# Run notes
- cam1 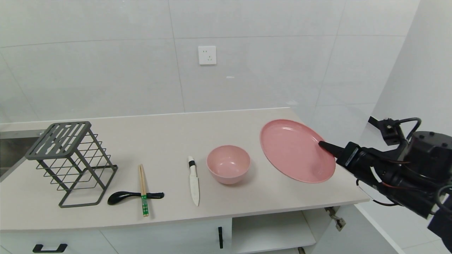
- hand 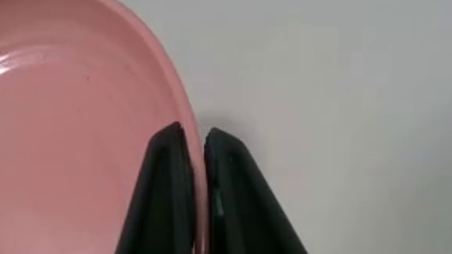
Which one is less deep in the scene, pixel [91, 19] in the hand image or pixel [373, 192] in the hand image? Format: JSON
{"value": "pixel [91, 19] in the hand image"}
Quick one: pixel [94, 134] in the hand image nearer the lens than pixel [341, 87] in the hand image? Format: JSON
{"value": true}
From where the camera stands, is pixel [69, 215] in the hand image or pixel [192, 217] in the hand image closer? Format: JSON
{"value": "pixel [192, 217] in the hand image"}
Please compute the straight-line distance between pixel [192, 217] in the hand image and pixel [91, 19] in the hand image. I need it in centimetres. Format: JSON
{"value_cm": 7.9}
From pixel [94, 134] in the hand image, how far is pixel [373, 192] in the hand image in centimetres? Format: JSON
{"value_cm": 22.0}
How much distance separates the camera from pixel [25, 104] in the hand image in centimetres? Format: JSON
{"value_cm": 16.0}
